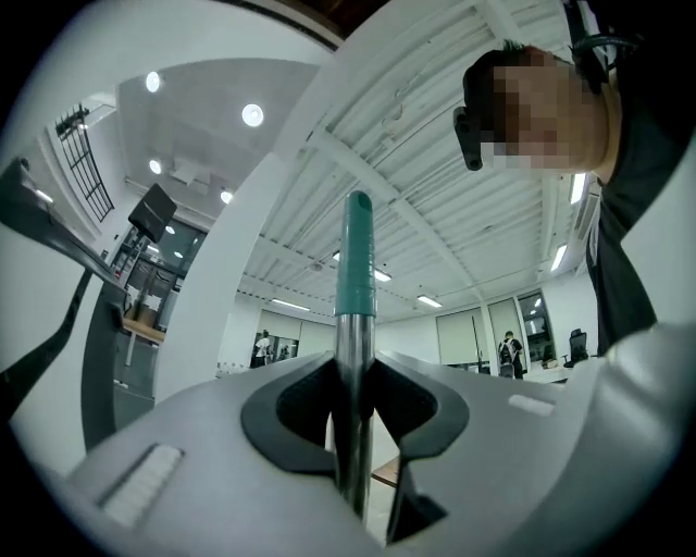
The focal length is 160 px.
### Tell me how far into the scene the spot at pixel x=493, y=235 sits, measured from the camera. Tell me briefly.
207 centimetres or so.

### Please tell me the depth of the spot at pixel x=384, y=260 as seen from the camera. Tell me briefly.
293 centimetres from the camera.

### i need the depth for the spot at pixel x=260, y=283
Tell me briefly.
The spot at pixel x=260, y=283 sits about 402 centimetres away.

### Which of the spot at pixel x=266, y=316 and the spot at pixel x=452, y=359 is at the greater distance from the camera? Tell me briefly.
The spot at pixel x=266, y=316 is further.

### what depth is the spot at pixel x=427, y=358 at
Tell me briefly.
471 centimetres from the camera.

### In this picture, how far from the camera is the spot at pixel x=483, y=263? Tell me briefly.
The camera is 276 centimetres from the spot at pixel x=483, y=263.

